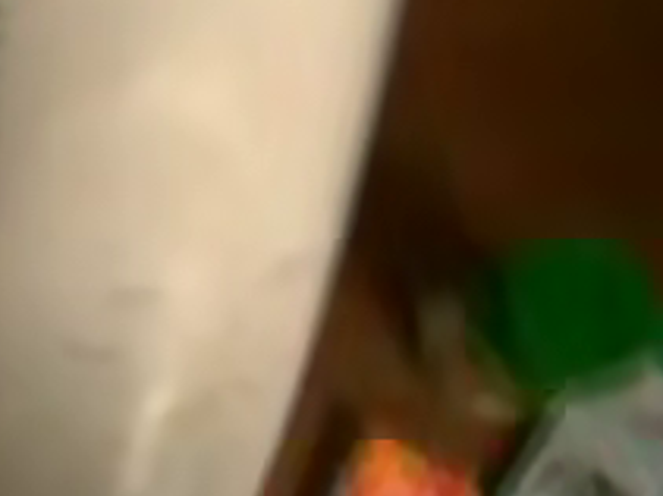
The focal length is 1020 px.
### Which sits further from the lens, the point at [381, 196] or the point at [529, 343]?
The point at [381, 196] lies farther out.

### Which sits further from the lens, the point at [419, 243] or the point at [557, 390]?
The point at [419, 243] lies farther out.

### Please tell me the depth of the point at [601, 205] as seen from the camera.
It's roughly 56.6cm from the lens.

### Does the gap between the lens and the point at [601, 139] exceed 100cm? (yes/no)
no

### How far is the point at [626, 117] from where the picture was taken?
Roughly 58.6cm.

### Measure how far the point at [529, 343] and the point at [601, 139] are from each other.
I get 18.8cm.

